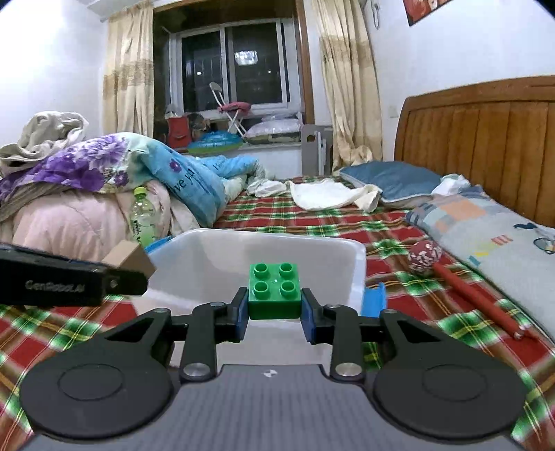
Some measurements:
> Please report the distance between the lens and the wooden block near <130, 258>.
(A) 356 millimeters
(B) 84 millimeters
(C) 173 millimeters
(C) 173 millimeters
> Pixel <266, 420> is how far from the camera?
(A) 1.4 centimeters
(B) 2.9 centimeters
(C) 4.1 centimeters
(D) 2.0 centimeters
(C) 4.1 centimeters
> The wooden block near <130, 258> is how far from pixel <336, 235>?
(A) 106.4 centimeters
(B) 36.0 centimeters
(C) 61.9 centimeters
(C) 61.9 centimeters
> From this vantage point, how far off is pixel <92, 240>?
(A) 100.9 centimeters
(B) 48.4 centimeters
(B) 48.4 centimeters
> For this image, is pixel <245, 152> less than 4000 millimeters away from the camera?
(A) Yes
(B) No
(A) Yes
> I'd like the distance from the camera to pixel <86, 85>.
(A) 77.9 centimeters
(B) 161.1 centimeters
(B) 161.1 centimeters
